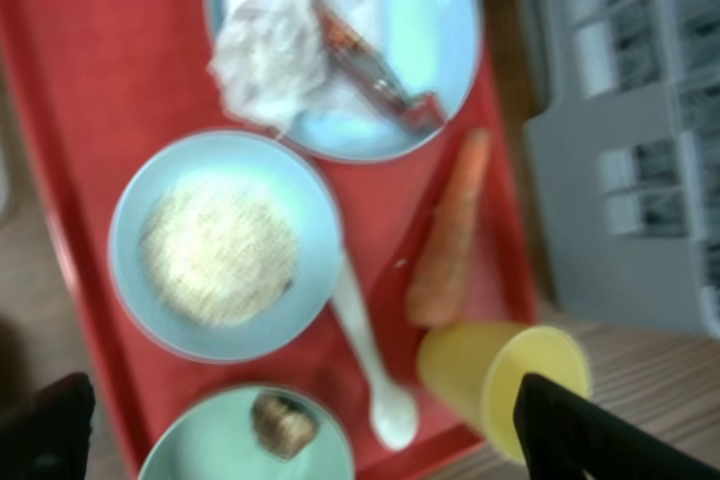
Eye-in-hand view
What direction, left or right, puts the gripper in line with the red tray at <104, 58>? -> Left!
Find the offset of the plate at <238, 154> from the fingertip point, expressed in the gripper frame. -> 3.8 cm left, 1.1 cm up and 16.4 cm forward to reach the plate at <238, 154>.
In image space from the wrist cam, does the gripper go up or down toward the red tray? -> Up from the camera's view.
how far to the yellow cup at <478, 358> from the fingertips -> About 17.6 cm from the yellow cup.
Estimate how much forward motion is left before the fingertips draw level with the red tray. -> Close to 19.6 cm.
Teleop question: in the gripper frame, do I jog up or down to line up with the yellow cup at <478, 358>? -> To aim directly at the yellow cup at <478, 358>, the end effector must shift, in its own frame, down.
